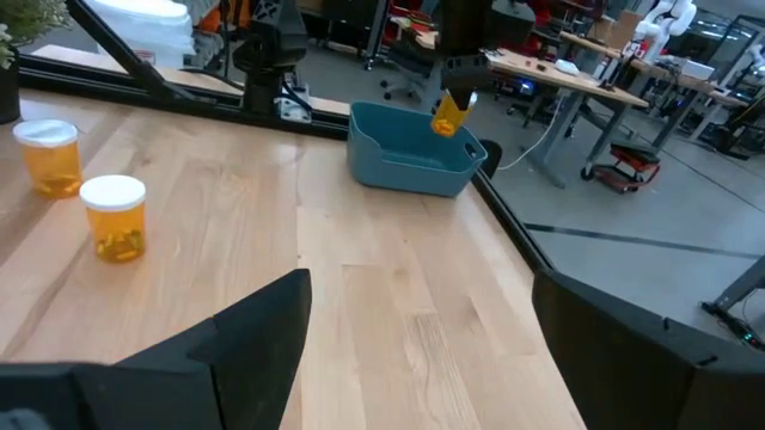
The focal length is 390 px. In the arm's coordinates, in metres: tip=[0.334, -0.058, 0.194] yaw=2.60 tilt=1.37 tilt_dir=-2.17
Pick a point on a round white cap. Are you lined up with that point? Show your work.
Round white cap: pixel (112, 192)
Going straight down, the gripper lands: below the picture
Gap right in the picture ≈ -0.204 m
Gap up in the picture ≈ 0.190 m
Picture right, in the arm's axes = (cos(yaw), sin(yaw)) = (cos(2.60), sin(2.60)) = (-0.857, 0.516)
Picture up, in the arm's axes = (-sin(yaw), cos(yaw)) = (-0.516, -0.857)
Move = gap right · picture right + gap up · picture up = -0.204 · (-0.857, 0.516) + 0.190 · (-0.516, -0.857) = (0.077, -0.268) m
Target = tip + move = (0.334, -0.058) + (0.077, -0.268) = (0.411, -0.326) m
Distance to move = √(0.077² + (-0.268)²) = 0.279 m
Lined up (within 0.02 m)? 0.279 ≥ 0.02, so no
